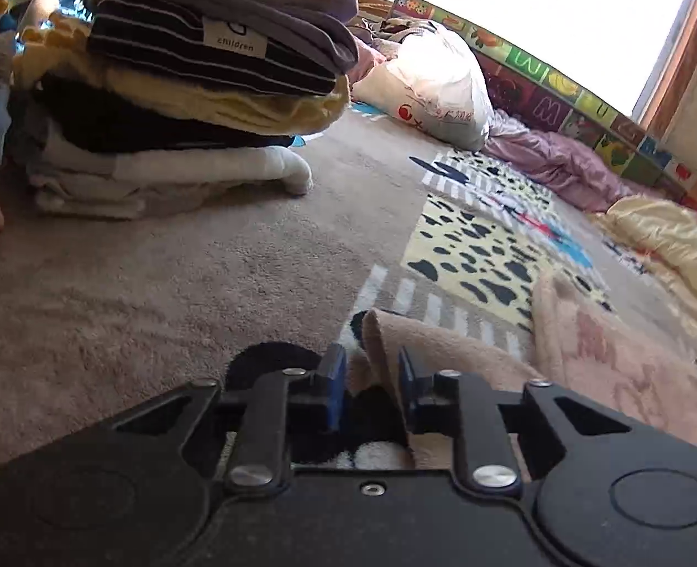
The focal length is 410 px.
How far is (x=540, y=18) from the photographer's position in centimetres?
134.5

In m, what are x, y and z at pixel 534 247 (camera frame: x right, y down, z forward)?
(0.259, -0.048, 0.534)

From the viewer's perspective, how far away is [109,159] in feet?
0.710

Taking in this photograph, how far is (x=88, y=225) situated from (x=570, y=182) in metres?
1.302

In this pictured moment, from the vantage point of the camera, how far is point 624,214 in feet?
3.270

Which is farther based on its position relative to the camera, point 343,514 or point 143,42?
point 143,42

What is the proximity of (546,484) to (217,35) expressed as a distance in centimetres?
28.5

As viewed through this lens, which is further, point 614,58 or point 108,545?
point 614,58

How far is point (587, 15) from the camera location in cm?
127.9

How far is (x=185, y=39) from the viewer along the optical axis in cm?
21.3

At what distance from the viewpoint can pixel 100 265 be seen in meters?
0.194

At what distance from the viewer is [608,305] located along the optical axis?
0.482 metres

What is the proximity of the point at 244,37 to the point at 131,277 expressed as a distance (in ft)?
0.565

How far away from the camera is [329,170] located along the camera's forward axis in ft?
1.507

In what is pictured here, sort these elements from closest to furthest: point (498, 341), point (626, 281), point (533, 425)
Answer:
point (533, 425) < point (498, 341) < point (626, 281)

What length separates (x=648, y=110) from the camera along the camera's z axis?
1338mm

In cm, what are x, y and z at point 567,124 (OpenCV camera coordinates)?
(89.3, -64.4, 141.8)

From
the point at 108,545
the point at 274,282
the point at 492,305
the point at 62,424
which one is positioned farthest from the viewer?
the point at 492,305

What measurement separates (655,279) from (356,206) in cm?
88.2

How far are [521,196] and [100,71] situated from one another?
2.698 ft

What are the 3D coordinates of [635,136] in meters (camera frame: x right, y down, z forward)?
(1.188, -0.595, 1.321)

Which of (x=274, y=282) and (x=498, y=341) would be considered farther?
(x=498, y=341)

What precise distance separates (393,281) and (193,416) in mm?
241
